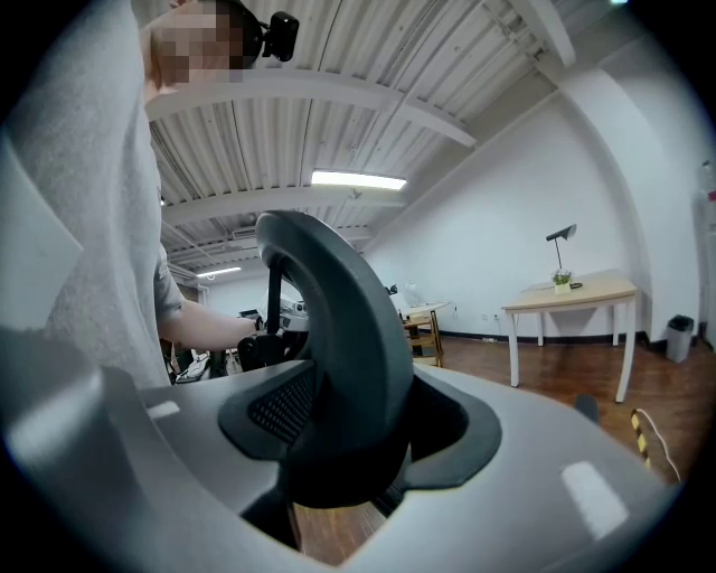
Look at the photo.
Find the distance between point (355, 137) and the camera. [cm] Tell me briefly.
Along the camera's viewing axis, point (355, 137) is 168.8 cm out.
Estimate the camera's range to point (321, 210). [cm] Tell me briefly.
Measured from the camera, point (321, 210) is 323.8 cm away.
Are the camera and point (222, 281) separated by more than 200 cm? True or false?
true
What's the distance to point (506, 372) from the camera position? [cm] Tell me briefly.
Seen from the camera, point (506, 372) lies at a depth of 122.0 cm.
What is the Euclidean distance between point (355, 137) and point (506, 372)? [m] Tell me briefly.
The estimated distance from point (506, 372) to point (355, 137) is 3.053 m.
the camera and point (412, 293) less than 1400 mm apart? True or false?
false
